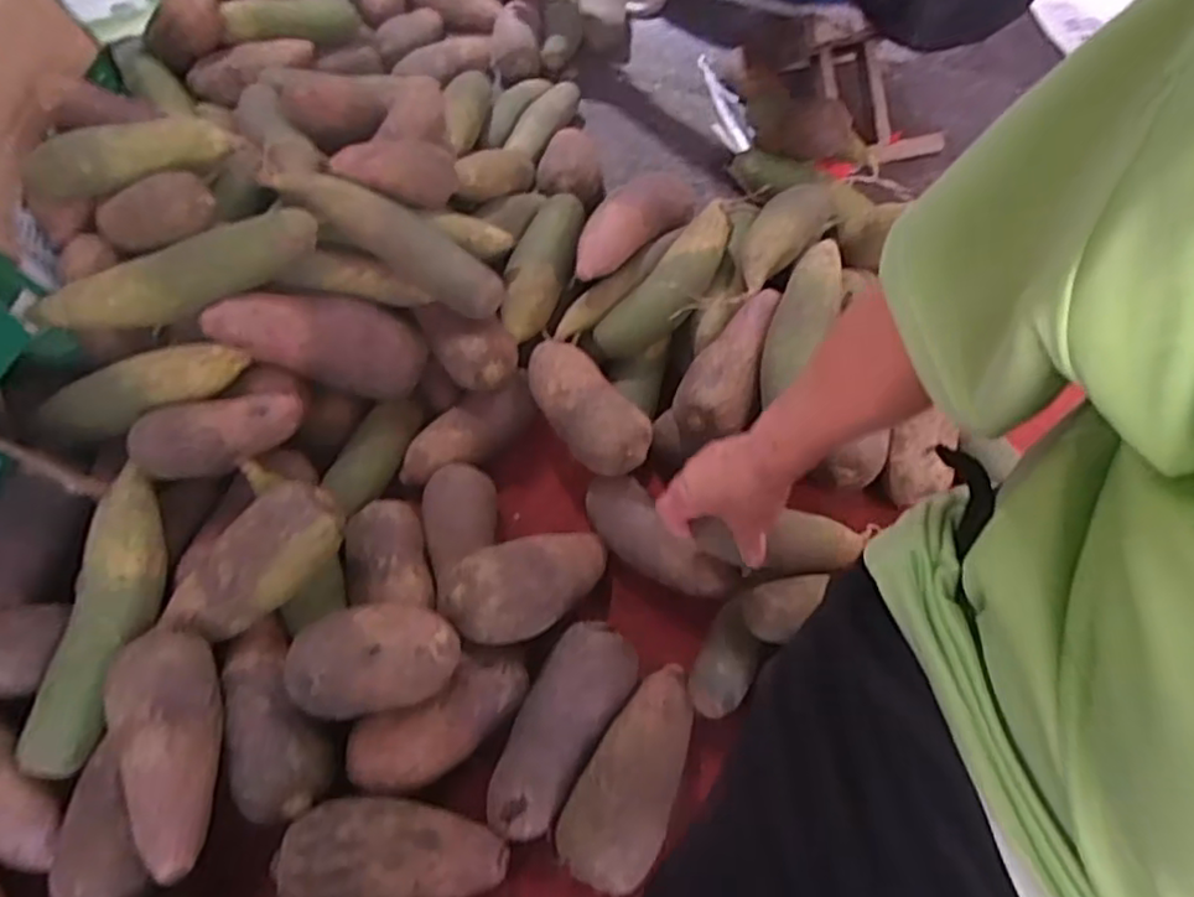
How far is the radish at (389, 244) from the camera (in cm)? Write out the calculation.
Edges: (265, 170), (487, 317)
Real span ~ 24.7 cm
Apparent span = sqrt((487 - 265)**2 + (317 - 170)**2) = 266 px
Focal length ~ 770 px
Distance from the camera = focal length * real span / apparent span = 770 * 24.7 / 266 = 71.5 cm
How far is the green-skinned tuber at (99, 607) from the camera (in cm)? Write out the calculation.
Edges: (150, 479), (53, 780)
Real span ~ 24.5 cm
Apparent span = sqrt((150 - 53)**2 + (780 - 479)**2) = 316 px
Distance from the camera = focal length * real span / apparent span = 770 * 24.5 / 316 = 59.7 cm
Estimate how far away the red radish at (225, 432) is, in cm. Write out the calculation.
Edges: (127, 449), (299, 426)
Real span ~ 14.5 cm
Apparent span = sqrt((299 - 127)**2 + (449 - 426)**2) = 174 px
Distance from the camera = focal length * real span / apparent span = 770 * 14.5 / 174 = 64.2 cm
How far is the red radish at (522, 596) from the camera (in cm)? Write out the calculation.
Edges: (440, 607), (606, 562)
Real span ~ 14.4 cm
Apparent span = sqrt((606 - 440)**2 + (607 - 562)**2) = 172 px
Distance from the camera = focal length * real span / apparent span = 770 * 14.4 / 172 = 64.5 cm
